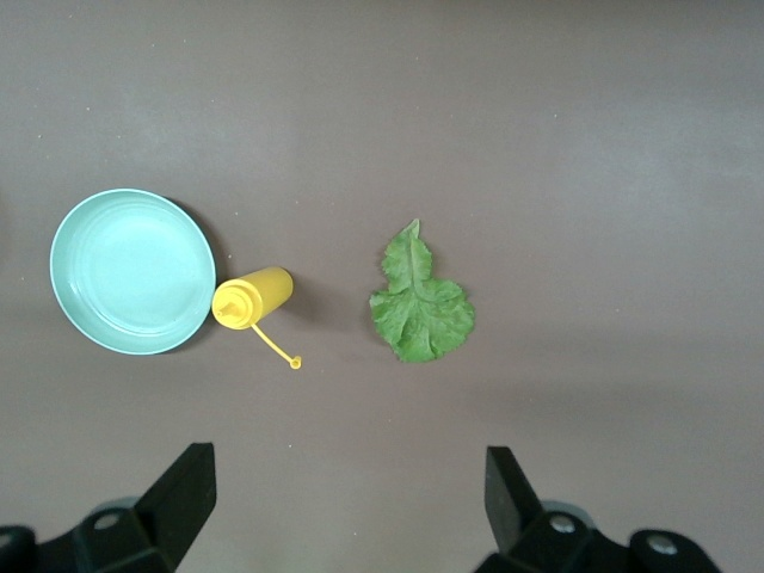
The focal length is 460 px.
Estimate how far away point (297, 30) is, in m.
0.520
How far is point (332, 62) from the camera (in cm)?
52.5
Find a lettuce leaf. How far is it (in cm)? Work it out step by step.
Location: (419, 301)
Edges: (384, 255), (447, 353)
Size in pixels = sqrt((447 - 384)**2 + (353 - 255)**2) = 117 px
Physical size ~ 14.2 cm
Distance from the camera = focal length * physical size / size in pixels = 460 * 14.2 / 117 = 55.8 cm
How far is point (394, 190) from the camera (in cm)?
54.6
